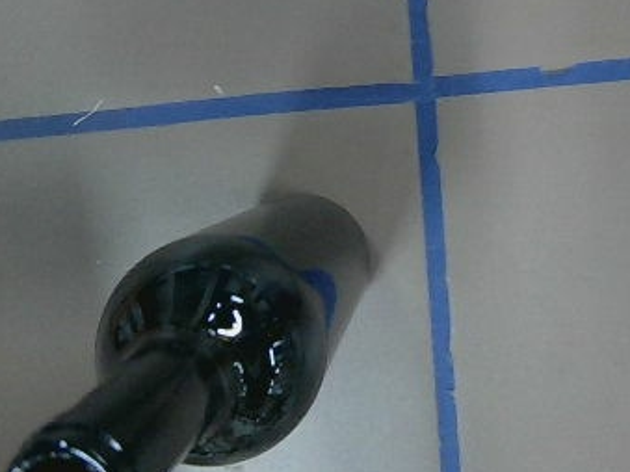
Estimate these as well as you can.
[INFO] the bottle at (222,363) camera range (mm): 226
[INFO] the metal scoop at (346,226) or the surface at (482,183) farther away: Not in frame.
[INFO] estimated depth of the surface at (77,437) (mm): 168
